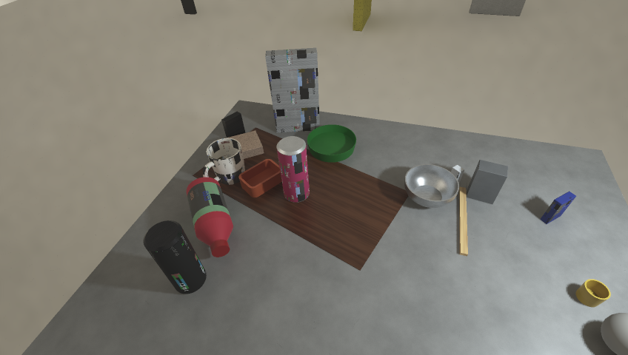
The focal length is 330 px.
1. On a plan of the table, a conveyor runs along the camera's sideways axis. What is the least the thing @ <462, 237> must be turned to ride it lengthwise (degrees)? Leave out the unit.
73
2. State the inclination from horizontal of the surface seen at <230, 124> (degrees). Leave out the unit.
90
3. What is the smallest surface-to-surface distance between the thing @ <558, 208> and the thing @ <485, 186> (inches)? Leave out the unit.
3.2
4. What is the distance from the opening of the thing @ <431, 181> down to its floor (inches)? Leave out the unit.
1.5
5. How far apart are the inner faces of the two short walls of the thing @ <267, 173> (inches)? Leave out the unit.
2.9
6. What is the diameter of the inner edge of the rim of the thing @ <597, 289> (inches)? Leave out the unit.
1.1
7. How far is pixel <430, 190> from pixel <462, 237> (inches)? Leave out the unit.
4.6
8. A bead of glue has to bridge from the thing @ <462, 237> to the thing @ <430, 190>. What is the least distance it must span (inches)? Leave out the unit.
0.9
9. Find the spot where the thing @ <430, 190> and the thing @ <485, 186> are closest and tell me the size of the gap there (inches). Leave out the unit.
1.1
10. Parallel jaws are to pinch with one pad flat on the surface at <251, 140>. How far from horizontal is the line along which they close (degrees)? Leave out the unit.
90
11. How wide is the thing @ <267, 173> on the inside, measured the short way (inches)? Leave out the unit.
1.9
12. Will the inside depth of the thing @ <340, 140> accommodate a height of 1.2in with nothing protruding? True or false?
False
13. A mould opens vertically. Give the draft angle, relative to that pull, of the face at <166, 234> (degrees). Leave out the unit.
90
